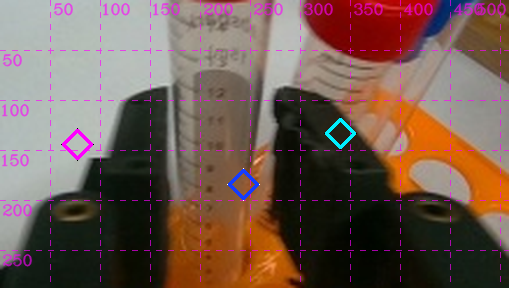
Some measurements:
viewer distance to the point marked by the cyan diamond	3 in
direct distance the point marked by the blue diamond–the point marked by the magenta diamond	5 in
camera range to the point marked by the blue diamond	4 in
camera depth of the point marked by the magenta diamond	8 in
